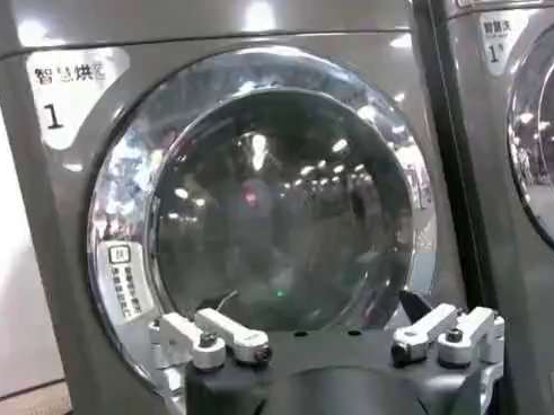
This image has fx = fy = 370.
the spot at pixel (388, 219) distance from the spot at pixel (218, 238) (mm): 288
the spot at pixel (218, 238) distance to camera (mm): 577
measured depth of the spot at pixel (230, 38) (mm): 548
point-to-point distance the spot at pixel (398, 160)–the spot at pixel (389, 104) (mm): 96
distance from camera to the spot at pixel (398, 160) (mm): 608
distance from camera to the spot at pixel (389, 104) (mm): 612
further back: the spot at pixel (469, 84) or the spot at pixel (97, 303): spot at pixel (469, 84)
